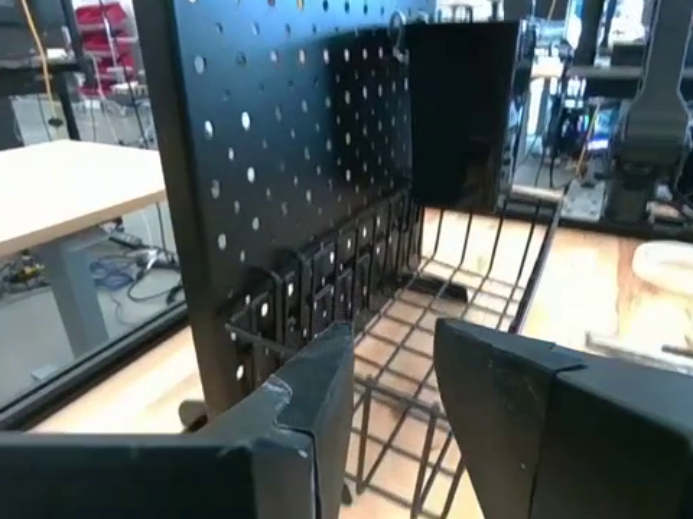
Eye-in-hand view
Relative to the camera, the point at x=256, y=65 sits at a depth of 8.5 inches.
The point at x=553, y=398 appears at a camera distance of 2.4 inches.
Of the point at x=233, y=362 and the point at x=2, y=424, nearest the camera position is the point at x=233, y=362.
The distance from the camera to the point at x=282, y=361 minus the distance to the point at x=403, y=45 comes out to -2.7 inches.
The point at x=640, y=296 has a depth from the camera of 18.9 inches.
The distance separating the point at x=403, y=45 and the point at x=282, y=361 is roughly 9.8 inches.
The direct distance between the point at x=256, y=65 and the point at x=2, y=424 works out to 11.8 inches.
